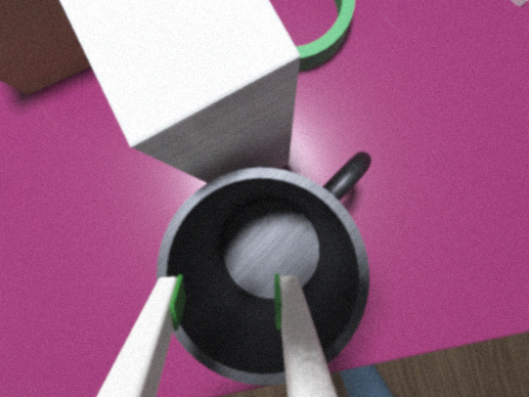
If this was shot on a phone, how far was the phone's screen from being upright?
85°.
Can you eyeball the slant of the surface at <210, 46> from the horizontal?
0°.
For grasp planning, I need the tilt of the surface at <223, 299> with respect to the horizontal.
88°.
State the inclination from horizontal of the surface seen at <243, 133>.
90°.
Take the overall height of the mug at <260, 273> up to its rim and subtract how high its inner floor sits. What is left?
118 mm.
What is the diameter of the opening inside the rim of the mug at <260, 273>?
84 mm.
